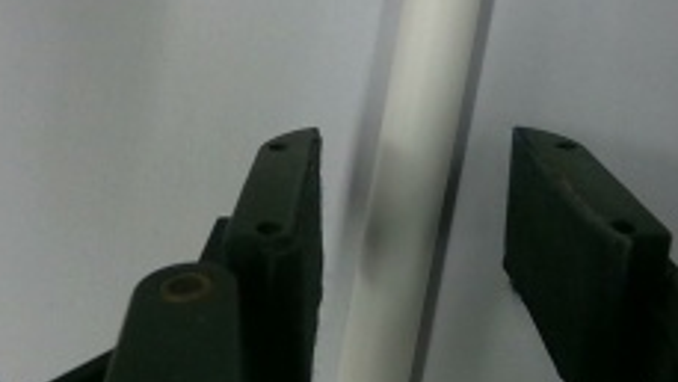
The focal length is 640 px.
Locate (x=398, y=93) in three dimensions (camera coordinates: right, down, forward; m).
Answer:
(0.010, -0.017, 0.112)

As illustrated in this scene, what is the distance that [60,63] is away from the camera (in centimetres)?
13.9

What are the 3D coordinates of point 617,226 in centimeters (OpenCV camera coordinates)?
(3.1, 0.4, 7.1)

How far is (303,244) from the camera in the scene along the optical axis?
0.245 ft

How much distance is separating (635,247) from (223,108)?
85 mm

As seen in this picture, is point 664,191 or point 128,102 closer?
point 664,191

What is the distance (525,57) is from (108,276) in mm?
100

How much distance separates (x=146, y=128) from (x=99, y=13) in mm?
26

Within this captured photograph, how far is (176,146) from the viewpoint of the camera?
134mm

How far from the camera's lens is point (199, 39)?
5.03 inches

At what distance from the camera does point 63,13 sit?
13.6cm

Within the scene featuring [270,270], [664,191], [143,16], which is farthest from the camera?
[143,16]

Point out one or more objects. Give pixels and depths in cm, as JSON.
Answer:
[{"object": "white marker", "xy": [433, 122], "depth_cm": 11.2}]

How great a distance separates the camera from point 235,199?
0.13m

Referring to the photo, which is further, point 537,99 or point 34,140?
point 34,140

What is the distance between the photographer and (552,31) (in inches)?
4.23

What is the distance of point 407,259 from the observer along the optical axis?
0.12 m

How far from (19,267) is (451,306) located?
9.9 centimetres
